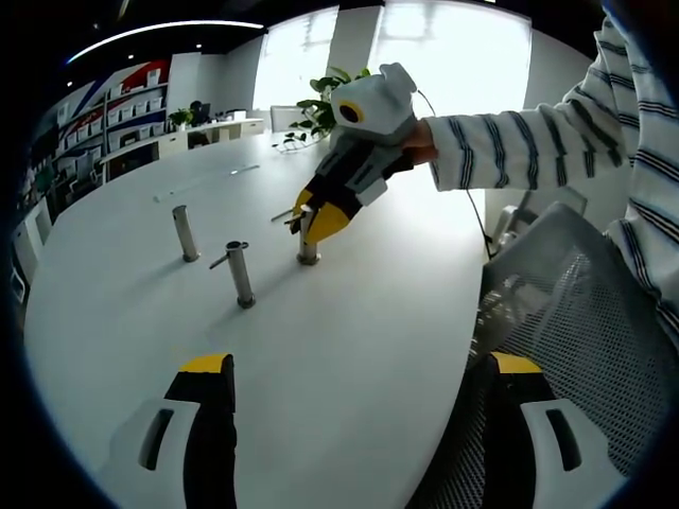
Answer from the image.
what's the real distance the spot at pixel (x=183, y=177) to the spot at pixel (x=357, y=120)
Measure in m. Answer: 0.531
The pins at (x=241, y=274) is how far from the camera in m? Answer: 0.167
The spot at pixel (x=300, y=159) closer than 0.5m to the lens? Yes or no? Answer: No.
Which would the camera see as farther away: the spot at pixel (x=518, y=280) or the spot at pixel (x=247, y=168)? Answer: spot at pixel (x=247, y=168)
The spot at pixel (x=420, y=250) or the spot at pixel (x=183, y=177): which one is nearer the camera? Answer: spot at pixel (x=420, y=250)
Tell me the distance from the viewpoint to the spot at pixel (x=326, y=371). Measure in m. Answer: 0.155
